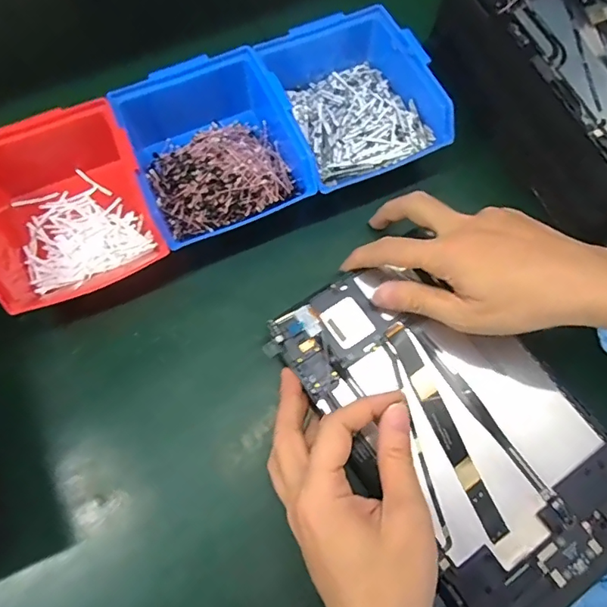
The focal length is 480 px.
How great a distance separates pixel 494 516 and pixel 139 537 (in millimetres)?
236

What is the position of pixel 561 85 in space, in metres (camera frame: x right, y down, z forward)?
(0.189, -0.159, 0.354)

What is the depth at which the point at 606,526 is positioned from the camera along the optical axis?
30.5cm

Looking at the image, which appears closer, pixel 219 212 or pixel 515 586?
pixel 515 586

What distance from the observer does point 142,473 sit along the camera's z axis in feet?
1.120

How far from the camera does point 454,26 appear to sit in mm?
418

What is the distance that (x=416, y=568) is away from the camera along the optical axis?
24.4 cm

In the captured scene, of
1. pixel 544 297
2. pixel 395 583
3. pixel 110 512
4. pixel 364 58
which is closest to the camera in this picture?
pixel 395 583

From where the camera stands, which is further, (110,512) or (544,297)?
(110,512)

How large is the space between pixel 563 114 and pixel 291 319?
0.248 m

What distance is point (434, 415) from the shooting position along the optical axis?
0.329 metres

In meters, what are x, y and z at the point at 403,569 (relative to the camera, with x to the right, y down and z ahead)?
(0.050, 0.133, 0.242)

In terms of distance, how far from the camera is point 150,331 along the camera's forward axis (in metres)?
0.374

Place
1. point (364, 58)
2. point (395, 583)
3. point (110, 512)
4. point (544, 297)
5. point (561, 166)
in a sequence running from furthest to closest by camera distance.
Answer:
point (364, 58) > point (561, 166) > point (110, 512) > point (544, 297) > point (395, 583)

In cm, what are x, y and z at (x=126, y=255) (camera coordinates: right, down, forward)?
(-14.1, -3.8, 38.5)

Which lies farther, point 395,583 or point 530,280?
point 530,280

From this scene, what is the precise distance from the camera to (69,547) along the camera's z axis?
1.075 ft

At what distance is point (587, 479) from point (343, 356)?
0.176 meters

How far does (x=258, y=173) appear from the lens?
1.260 feet

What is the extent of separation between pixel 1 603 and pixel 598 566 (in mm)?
378

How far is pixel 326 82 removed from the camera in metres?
0.439

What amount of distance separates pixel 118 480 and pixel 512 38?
1.441 feet

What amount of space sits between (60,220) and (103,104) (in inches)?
3.91
